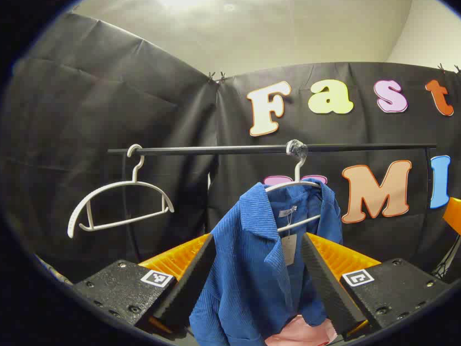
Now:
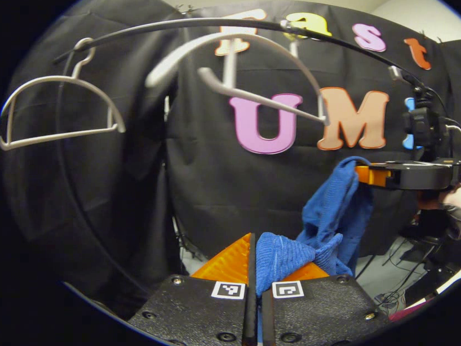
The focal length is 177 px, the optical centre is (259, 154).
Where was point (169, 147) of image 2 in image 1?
[210, 215]
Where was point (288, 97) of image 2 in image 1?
[314, 178]
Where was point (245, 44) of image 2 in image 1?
[275, 124]
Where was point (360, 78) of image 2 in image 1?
[382, 150]
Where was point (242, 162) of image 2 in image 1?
hidden
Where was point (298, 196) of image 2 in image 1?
hidden
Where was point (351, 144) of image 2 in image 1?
[373, 215]
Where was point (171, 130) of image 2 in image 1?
[212, 201]
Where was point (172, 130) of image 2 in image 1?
[213, 201]
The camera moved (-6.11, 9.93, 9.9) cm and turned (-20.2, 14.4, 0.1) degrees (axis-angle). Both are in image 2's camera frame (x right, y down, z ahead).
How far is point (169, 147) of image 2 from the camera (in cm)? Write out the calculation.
Same point in image 1: (210, 215)
Lens distortion: too large to triangulate
Estimated depth ≈ 74.5 cm
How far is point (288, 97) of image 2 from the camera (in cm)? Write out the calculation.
Same point in image 1: (314, 178)
Lens distortion: too large to triangulate
Estimated depth ≈ 66.2 cm
